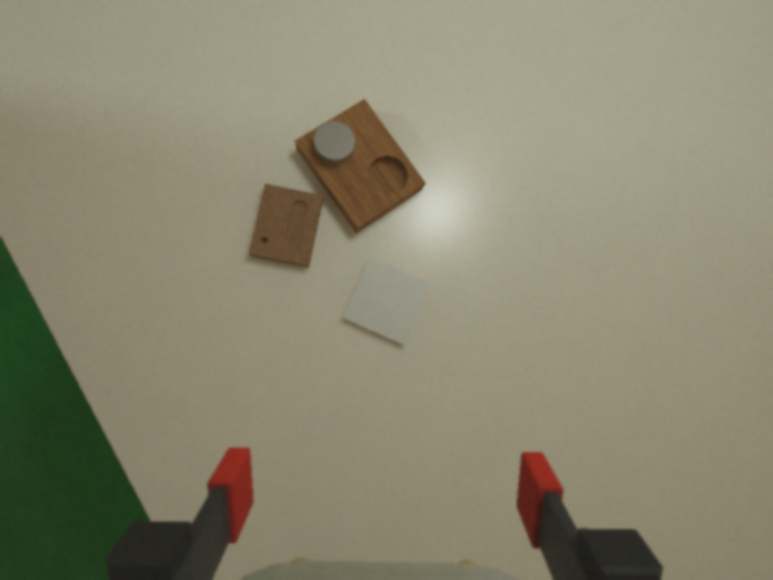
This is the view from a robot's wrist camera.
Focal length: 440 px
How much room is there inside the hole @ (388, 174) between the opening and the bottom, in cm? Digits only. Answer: 0.9
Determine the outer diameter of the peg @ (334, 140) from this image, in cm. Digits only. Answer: 3.4
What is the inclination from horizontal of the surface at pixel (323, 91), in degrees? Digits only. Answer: 0
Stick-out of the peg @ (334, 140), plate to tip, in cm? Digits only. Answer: 1.2
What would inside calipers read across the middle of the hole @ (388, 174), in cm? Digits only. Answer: 3.5
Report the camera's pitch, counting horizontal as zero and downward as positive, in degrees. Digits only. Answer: 80
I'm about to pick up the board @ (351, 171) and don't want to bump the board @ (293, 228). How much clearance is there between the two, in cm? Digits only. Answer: 0.6
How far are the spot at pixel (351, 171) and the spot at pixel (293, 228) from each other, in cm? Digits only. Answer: 7.0
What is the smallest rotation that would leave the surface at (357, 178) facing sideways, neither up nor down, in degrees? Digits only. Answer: 90
